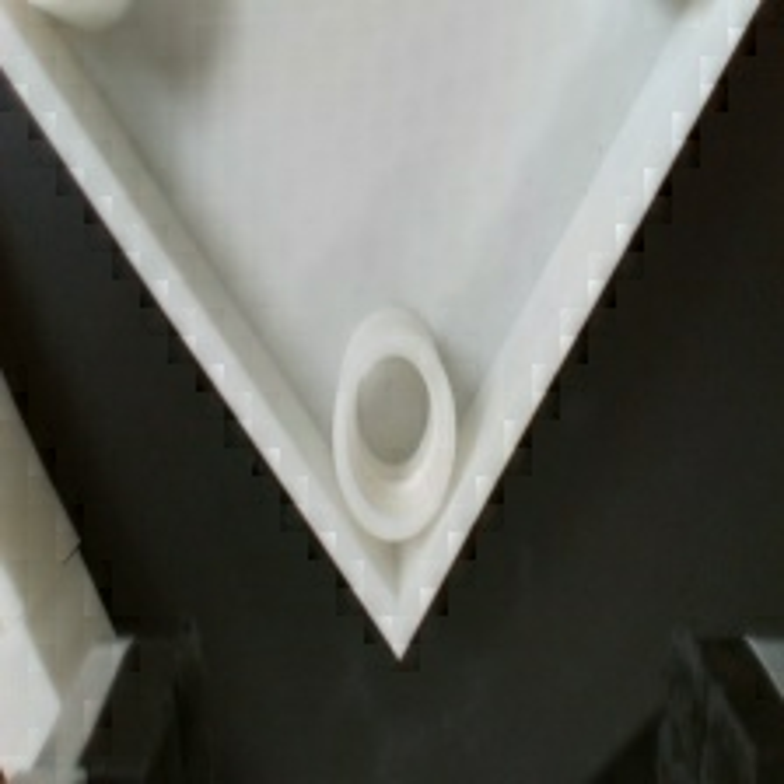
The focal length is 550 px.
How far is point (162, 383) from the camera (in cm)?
16.9
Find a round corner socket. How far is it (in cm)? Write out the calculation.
Pixel: (397, 502)
Edge pixels: (334, 425), (453, 425)
Apparent size = 453 - 334 = 119 px
Physical size ≈ 3.3 cm
Depth = focal length · physical size / apparent size = 550 · 3.3 / 119 = 15.3 cm
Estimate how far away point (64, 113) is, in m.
0.144
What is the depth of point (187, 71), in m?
0.160
